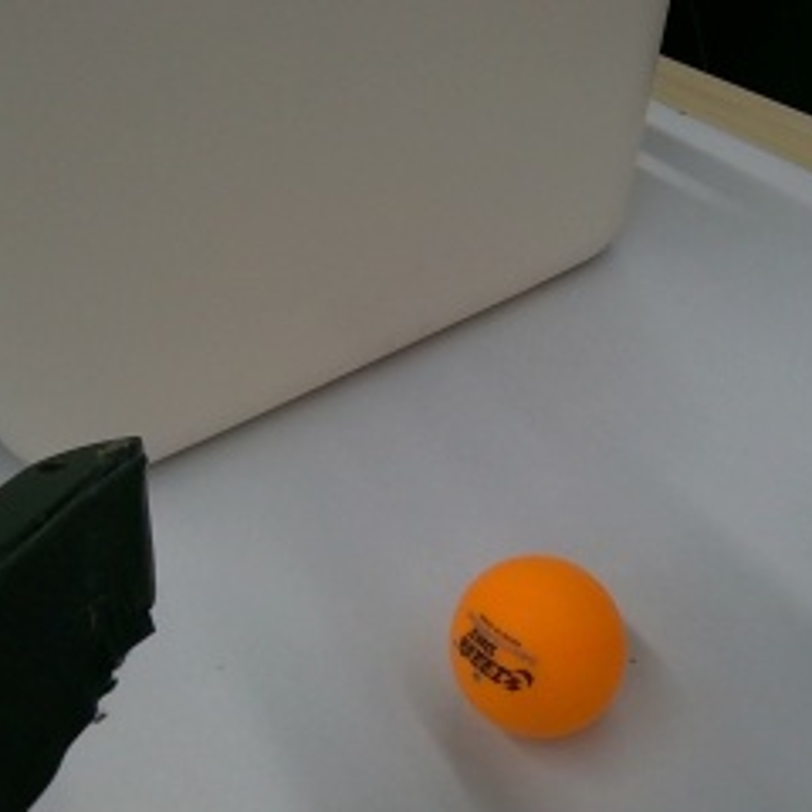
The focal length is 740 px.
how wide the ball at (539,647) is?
My estimate is 3.8 cm.
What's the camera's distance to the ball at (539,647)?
15.2 cm.
